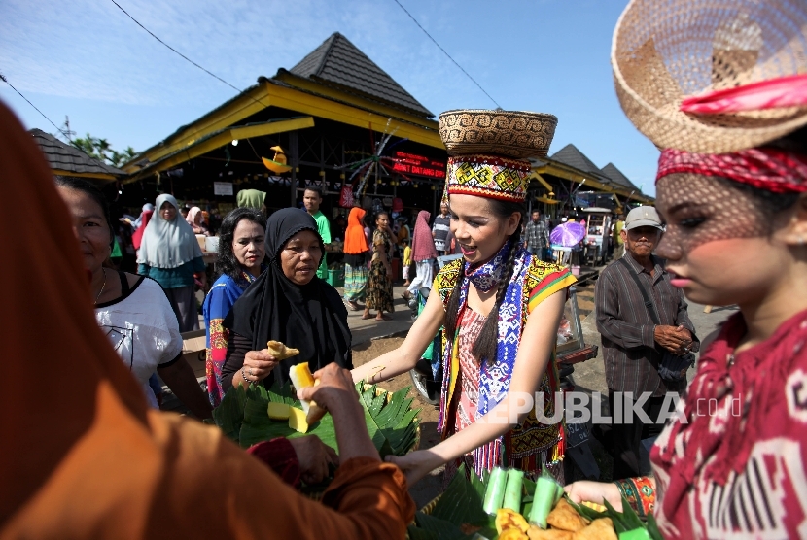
- Before I do anything, I need to know how wide the man wearing cap at pixel x=638, y=334 is.
- Looks like 37.7 cm.
- The woven rattan hat at pixel x=493, y=151 width?
- About 26.3 cm, judging by the image.
- how big is the beaded headband at pixel x=488, y=177 lengthwise
- I'd put the beaded headband at pixel x=488, y=177 at 19.7 cm.
- Checking: how far is the woven rattan hat at pixel x=493, y=151 from my camera right now?
- 118.4 cm or so.
- Quick one: is the blue patterned scarf under 30 cm wide? (Y/N)
- Y
- Measure the yellow traditional cake at pixel x=303, y=383 for me, longest side.
- Probably 11.4 cm.
- Before the grasp: does the yellow traditional cake at pixel x=303, y=383 fit within a 6 cm grip aperture? (Y/N)
- Y
